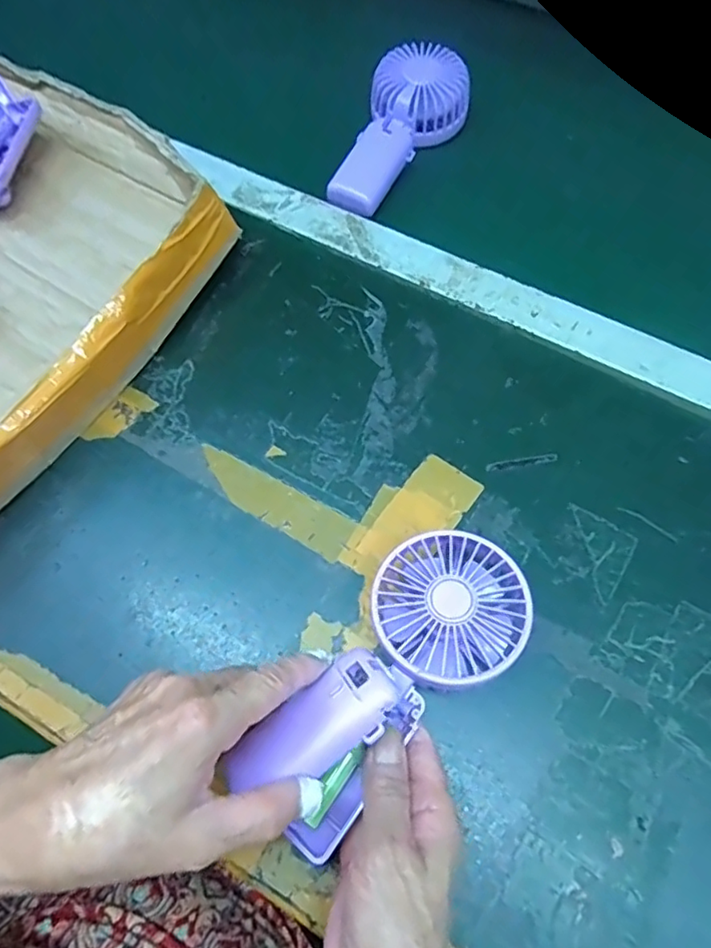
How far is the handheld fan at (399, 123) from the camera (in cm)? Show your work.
Opposite edges: (440, 44), (370, 218)
Physical size ≈ 16.3 cm
Apparent size = √((440 − 370)² + (218 − 44)²) = 188 px
Focal length ≈ 590 px
Distance = focal length × physical size ÷ apparent size = 590 × 16.3 ÷ 188 = 51.2 cm
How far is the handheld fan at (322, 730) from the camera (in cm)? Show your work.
Opposite edges: (517, 565), (284, 832)
Physical size ≈ 18.8 cm
Apparent size = √((517 − 284)² + (832 − 565)²) = 354 px
Distance = focal length × physical size ÷ apparent size = 590 × 18.8 ÷ 354 = 31.3 cm
